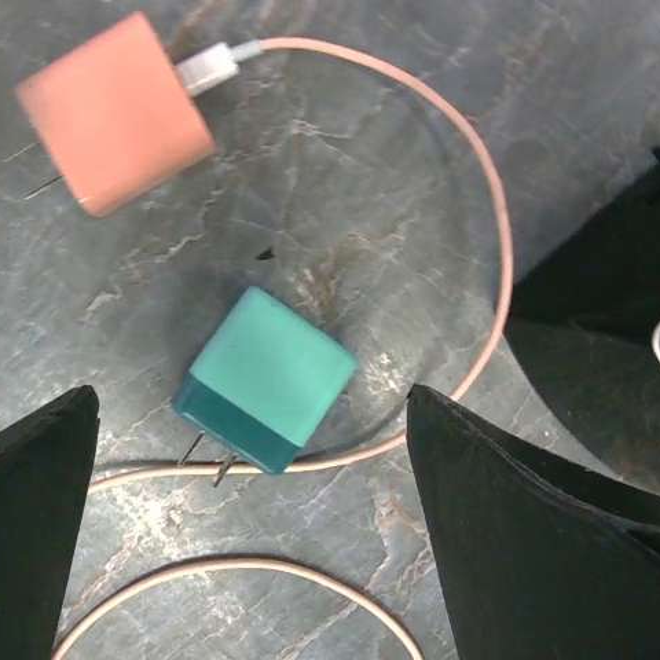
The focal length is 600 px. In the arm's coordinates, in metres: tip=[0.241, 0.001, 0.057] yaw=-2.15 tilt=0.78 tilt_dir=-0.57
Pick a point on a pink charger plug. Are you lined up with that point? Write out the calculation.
Pink charger plug: pixel (114, 113)
Spot straight below the gripper: (253, 383)
Offset right in the image ~ -0.038 m
Offset up in the image ~ 0.075 m
Image right, in the arm's axes = (cos(yaw), sin(yaw)) = (cos(-2.15), sin(-2.15)) = (-0.547, -0.837)
Image up, in the arm's axes = (-sin(yaw), cos(yaw)) = (0.837, -0.547)
Move = offset right * image right + offset up * image up = -0.038 * (-0.547, -0.837) + 0.075 * (0.837, -0.547) = (0.084, -0.009) m
New position = tip + move = (0.241, 0.001) + (0.084, -0.009) = (0.325, -0.008) m
Length of the move = sqrt(0.084**2 + (-0.009)**2) = 0.084 m
Lined up (within 0.02 m)? 0.084 >= 0.02, so no
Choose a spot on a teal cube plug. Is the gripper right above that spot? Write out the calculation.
Teal cube plug: pixel (271, 374)
Spot straight below the gripper: (253, 383)
Offset right in the image ~ 0.005 m
Offset up in the image ~ 0.002 m
Image right, in the arm's axes = (cos(yaw), sin(yaw)) = (cos(-2.15), sin(-2.15)) = (-0.547, -0.837)
Image up, in the arm's axes = (-sin(yaw), cos(yaw)) = (0.837, -0.547)
Move = offset right * image right + offset up * image up = 0.005 * (-0.547, -0.837) + 0.002 * (0.837, -0.547) = (-0.001, -0.005) m
New position = tip + move = (0.241, 0.001) + (-0.001, -0.005) = (0.240, -0.004) m
Length of the move = sqrt((-0.001)**2 + (-0.005)**2) = 0.005 m
Lined up (within 0.02 m)? 0.005 < 0.02, so yes
